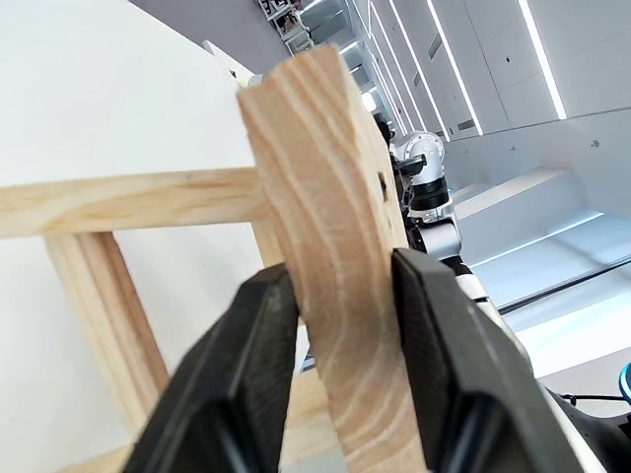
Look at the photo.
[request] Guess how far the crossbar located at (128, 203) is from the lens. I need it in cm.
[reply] Around 11.1 cm.
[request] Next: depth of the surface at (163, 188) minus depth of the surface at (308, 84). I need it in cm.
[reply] Around 3.1 cm.
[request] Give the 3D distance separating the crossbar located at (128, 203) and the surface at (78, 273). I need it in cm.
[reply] Around 3.7 cm.
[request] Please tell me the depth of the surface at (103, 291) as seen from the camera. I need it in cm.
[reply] Around 12.2 cm.
